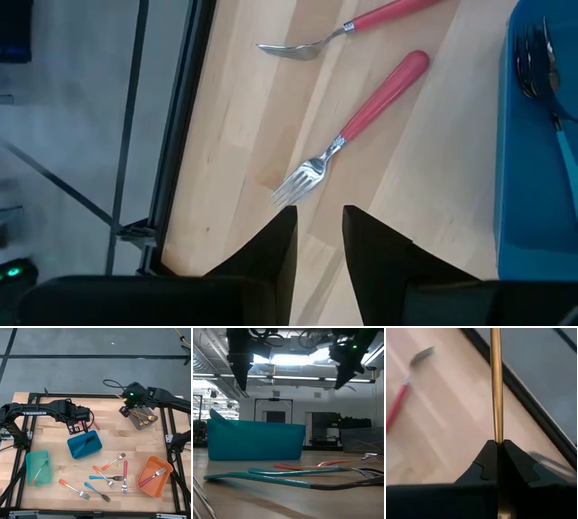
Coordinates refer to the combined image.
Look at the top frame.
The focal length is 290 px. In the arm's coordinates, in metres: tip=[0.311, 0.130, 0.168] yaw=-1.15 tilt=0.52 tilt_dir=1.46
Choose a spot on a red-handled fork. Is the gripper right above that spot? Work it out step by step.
Red-handled fork: pixel (362, 118)
Spot straight below the gripper: (390, 169)
Error right in the picture ≈ -0.023 m
Error up in the picture ≈ 0.047 m
Picture right, in the arm's axes = (cos(yaw), sin(yaw)) = (cos(-1.15), sin(-1.15)) = (0.408, -0.913)
Picture up, in the arm's axes = (-sin(yaw), cos(yaw)) = (0.913, 0.408)
Move = error right · picture right + error up · picture up = -0.023 · (0.408, -0.913) + 0.047 · (0.913, 0.408) = (0.034, 0.040) m
Goal = tip + move = (0.311, 0.130) + (0.034, 0.040) = (0.345, 0.170) m
Distance to move = √(0.034² + 0.040²) = 0.052 m
Lined up (within 0.02 m)? 0.052 ≥ 0.02, so no
